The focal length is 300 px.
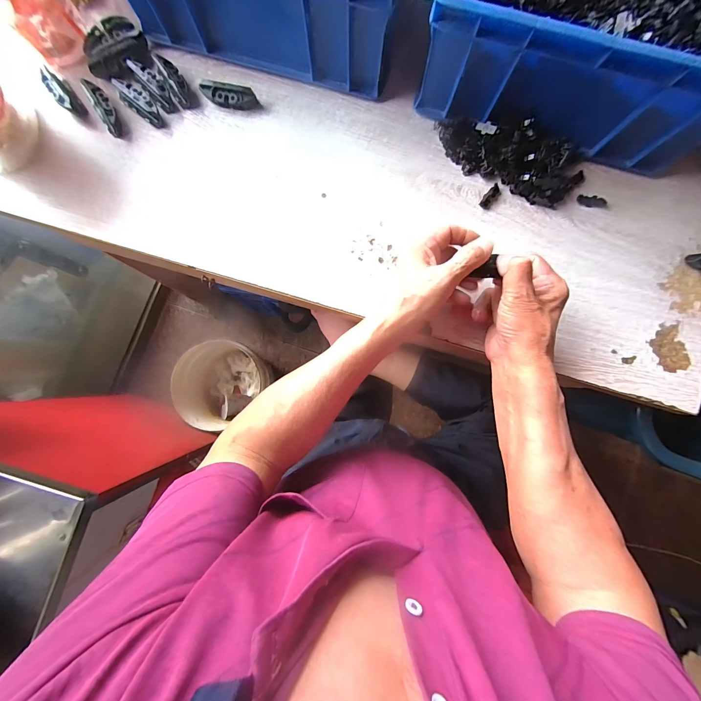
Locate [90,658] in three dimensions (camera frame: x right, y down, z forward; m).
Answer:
(-0.132, 0.157, 0.153)

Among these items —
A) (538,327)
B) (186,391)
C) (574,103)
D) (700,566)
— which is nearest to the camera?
(538,327)

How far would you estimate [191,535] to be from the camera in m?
0.23

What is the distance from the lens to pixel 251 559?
0.22 meters

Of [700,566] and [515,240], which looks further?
[700,566]

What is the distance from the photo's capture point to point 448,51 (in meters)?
0.32

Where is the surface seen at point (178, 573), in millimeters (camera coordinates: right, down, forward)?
(-115, 149, 202)

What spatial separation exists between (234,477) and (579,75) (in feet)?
1.79

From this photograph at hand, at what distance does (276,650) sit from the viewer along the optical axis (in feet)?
0.50

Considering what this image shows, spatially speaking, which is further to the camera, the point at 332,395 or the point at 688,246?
the point at 688,246

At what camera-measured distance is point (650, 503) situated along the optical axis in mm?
1271

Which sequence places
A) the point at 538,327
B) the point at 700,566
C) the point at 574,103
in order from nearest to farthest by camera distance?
the point at 538,327
the point at 574,103
the point at 700,566

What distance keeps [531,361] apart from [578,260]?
199mm

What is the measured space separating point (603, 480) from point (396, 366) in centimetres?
106.8

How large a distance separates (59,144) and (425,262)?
500 millimetres

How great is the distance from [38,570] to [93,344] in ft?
3.38

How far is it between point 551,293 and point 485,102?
25.3 cm

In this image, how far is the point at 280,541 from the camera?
0.827ft

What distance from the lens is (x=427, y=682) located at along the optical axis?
15.8 cm

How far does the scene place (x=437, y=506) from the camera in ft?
1.01

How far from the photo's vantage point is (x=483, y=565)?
24.9cm

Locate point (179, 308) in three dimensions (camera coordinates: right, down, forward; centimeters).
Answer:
(-65.9, -16.3, 116.0)
